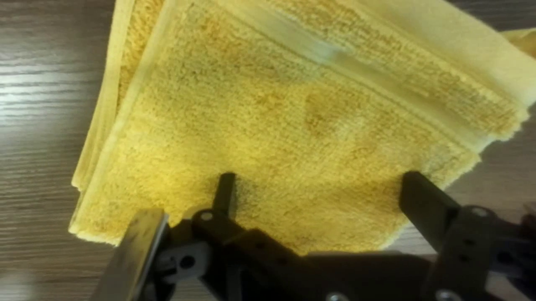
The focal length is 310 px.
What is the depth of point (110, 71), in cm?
13.2
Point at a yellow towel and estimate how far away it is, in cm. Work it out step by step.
Pixel: (315, 95)
Edge pixels: (91, 126), (519, 126)
Apparent size = 519 - 91 = 428 px
Real size ~ 19.6 cm
Distance = focal length * real size / apparent size = 310 * 19.6 / 428 = 14.2 cm
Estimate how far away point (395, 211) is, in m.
0.168
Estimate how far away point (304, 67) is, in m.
0.133
